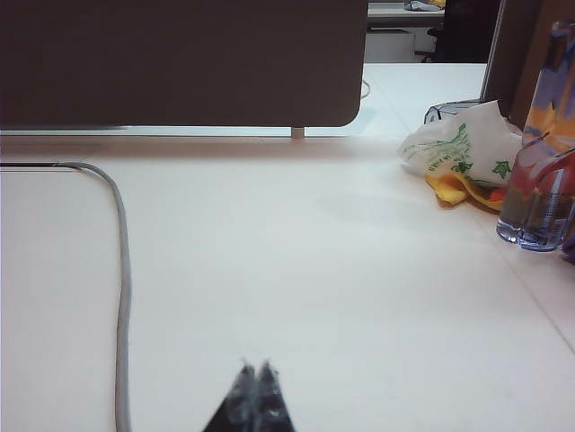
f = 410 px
Counting only the direction the gripper points, the white bag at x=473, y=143 is ahead of the jaw tips by 38 centimetres.
The horizontal offset in the image from the tool tip to the white bag is 21 centimetres right.
